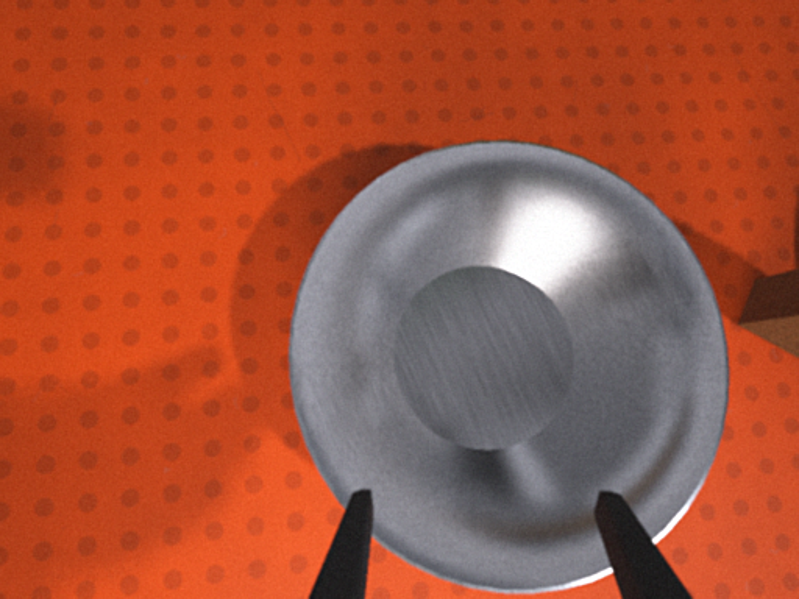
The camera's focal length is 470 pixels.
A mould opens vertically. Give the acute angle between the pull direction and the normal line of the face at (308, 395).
66 degrees
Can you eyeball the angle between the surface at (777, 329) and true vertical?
0 degrees
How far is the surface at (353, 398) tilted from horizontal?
42 degrees
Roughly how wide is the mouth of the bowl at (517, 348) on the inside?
0.139 metres
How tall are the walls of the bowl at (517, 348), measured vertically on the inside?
0.038 metres
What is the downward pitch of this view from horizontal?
79 degrees
